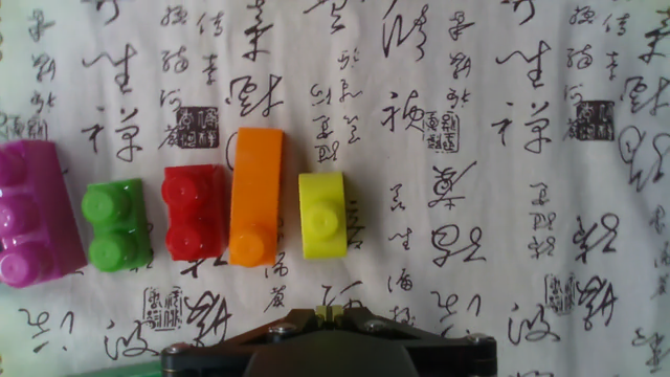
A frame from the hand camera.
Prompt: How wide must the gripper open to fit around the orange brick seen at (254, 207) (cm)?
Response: ~3.0 centimeters

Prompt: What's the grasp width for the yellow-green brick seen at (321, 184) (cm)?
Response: ~2.9 centimeters

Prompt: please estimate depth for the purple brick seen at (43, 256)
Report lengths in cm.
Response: ~30.2 centimeters

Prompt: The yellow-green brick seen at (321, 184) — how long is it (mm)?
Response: ~58 millimeters

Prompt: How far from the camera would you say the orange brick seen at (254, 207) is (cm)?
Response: ~31.3 centimeters

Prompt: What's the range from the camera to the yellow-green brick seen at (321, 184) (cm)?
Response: ~32.1 centimeters

